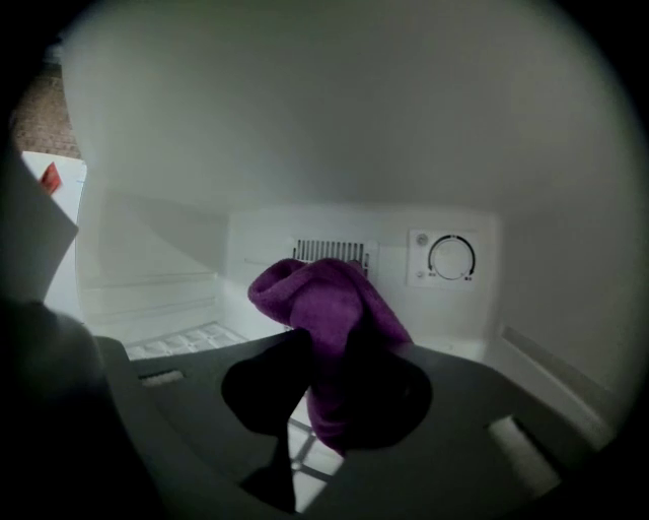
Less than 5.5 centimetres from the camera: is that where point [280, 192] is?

Nope.

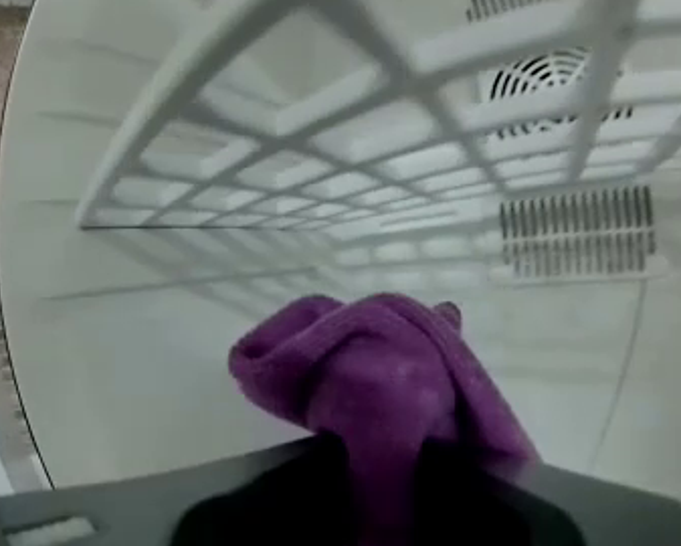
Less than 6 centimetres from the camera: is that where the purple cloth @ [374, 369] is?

Nope.

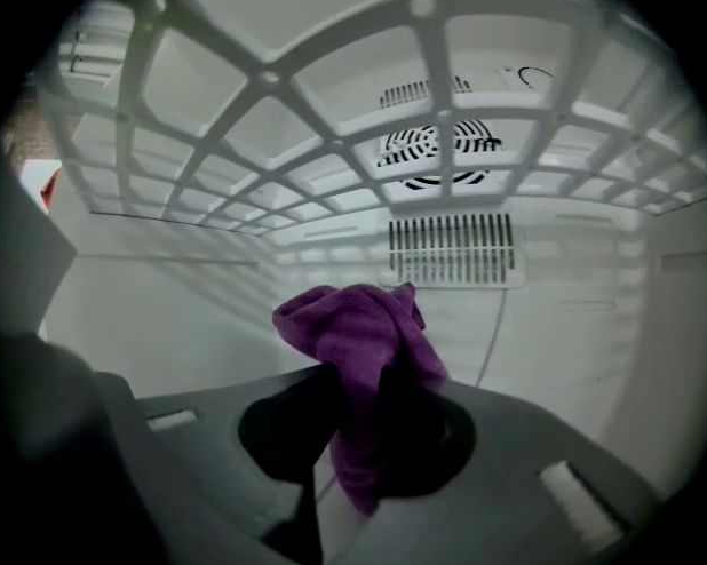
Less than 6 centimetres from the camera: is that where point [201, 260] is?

Nope.

